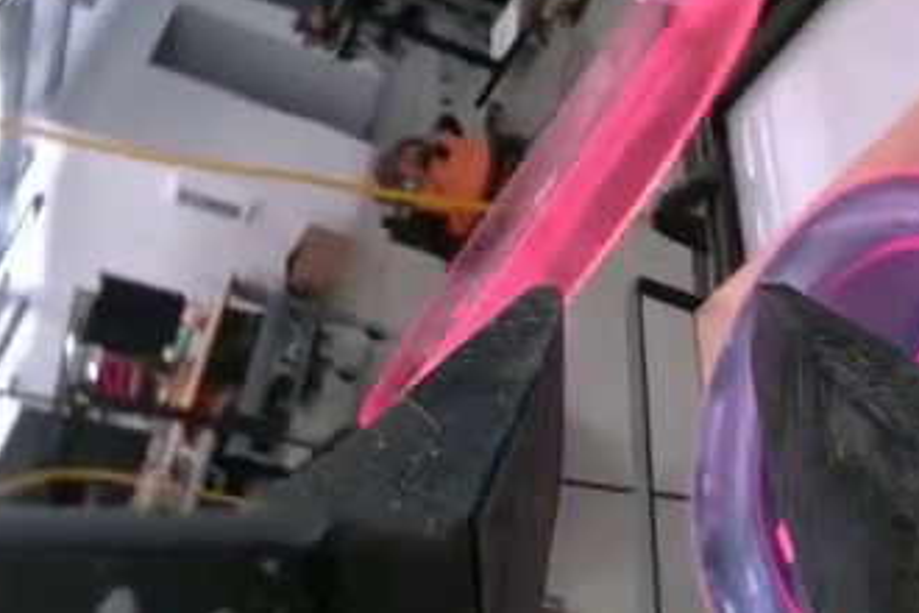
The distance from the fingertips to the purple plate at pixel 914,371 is 35 millimetres.
